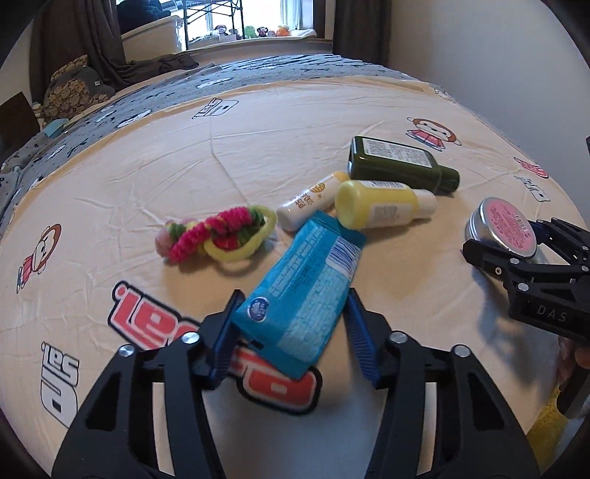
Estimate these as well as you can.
the blue wrapper est. width: 4.0 cm
estimated depth of the blue wrapper: 9.6 cm
estimated 3D distance, the blue wrapper located at (287,320) to the dark green bottle located at (373,158): 13.5 cm
the yellow bottle located at (363,203) camera distance: 12.7 cm
